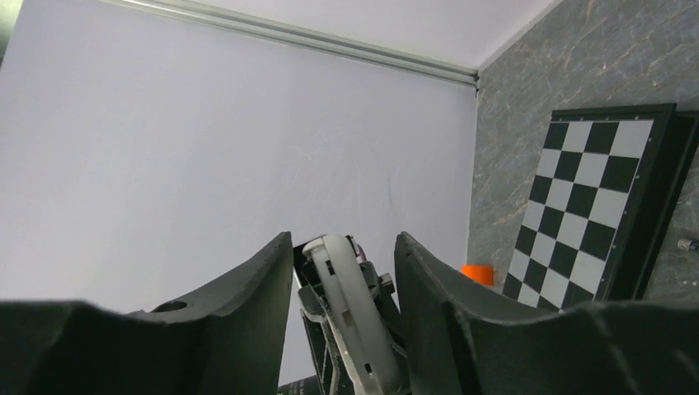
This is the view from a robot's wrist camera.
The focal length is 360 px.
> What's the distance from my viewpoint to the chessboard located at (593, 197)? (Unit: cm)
~38.0 cm
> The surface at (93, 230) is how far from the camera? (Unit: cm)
~64.8 cm
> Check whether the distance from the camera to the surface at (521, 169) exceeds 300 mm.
Yep
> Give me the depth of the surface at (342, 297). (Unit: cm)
~11.1 cm
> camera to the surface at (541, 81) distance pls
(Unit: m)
~0.553 m
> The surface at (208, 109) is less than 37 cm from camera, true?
Nope
